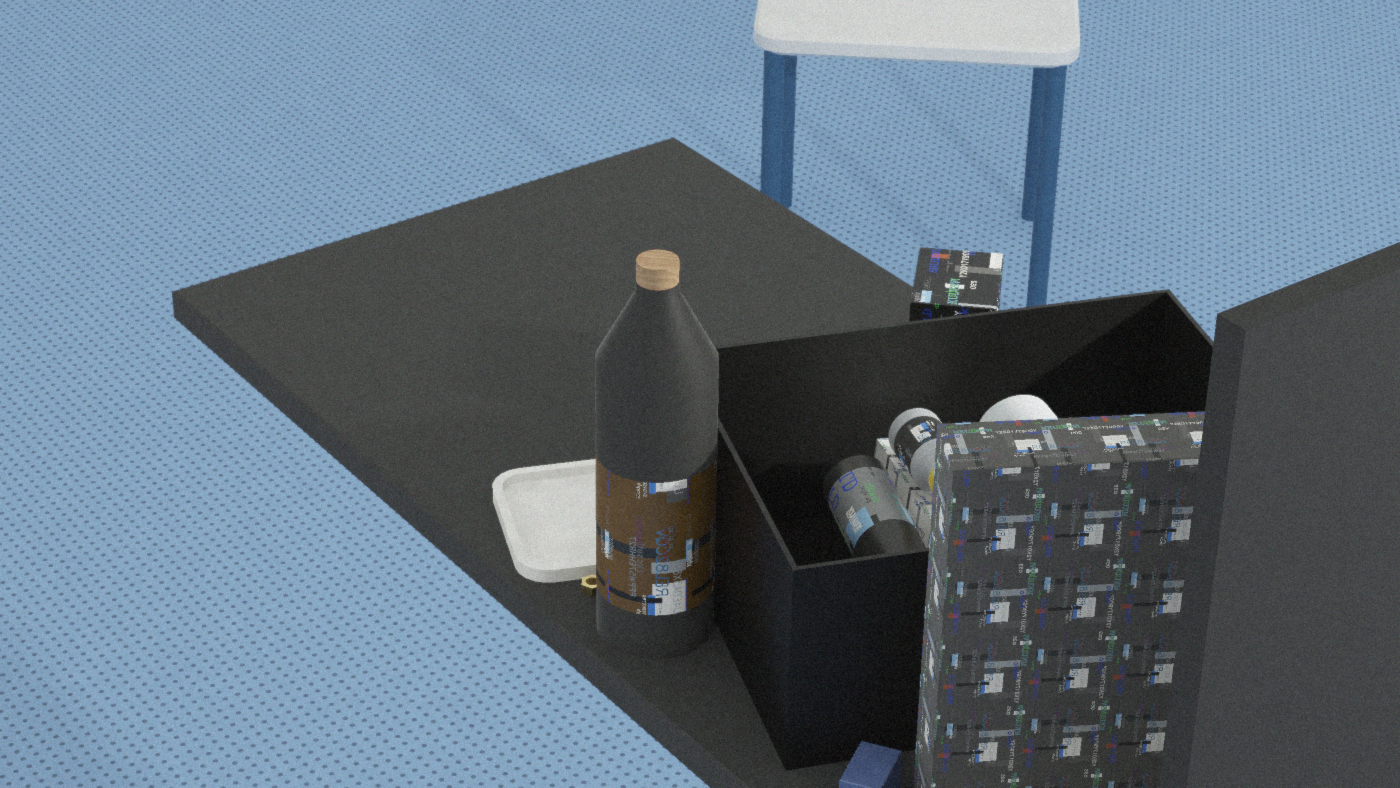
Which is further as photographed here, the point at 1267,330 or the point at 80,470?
the point at 80,470

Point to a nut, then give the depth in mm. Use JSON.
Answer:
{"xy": [589, 585], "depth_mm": 2191}

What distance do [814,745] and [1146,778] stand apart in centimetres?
23.1

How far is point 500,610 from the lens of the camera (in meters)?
3.515

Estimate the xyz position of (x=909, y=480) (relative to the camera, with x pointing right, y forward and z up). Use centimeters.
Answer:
(15.6, 215.3, -6.5)

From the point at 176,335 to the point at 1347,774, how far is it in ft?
8.743

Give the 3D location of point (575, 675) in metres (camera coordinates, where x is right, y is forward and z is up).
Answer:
(-0.147, 3.405, -0.332)

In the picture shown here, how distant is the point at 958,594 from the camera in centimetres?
185.5

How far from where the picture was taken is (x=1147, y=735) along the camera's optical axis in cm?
193.3

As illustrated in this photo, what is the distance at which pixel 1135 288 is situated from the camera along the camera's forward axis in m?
4.231

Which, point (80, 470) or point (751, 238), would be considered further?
point (80, 470)

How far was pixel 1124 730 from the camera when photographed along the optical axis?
1.929 metres

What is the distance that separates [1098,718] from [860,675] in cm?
17.1

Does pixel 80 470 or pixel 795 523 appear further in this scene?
pixel 80 470

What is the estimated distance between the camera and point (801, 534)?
2.264 metres

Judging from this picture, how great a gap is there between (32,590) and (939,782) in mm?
1879

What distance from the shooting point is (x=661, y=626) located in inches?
83.09

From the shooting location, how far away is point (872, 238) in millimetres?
4353
